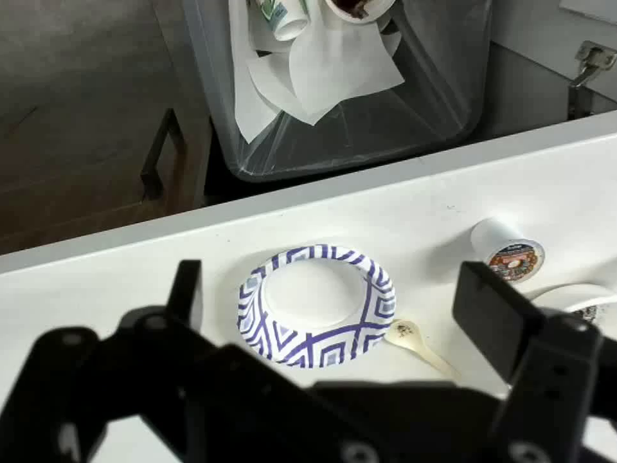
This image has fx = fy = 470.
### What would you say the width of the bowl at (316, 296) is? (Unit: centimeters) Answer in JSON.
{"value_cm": 15.0}

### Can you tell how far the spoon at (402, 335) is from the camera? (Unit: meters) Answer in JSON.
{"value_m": 0.506}

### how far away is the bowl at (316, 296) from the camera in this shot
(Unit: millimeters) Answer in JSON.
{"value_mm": 479}

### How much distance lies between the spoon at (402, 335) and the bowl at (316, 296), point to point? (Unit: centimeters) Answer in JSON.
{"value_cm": 11.0}

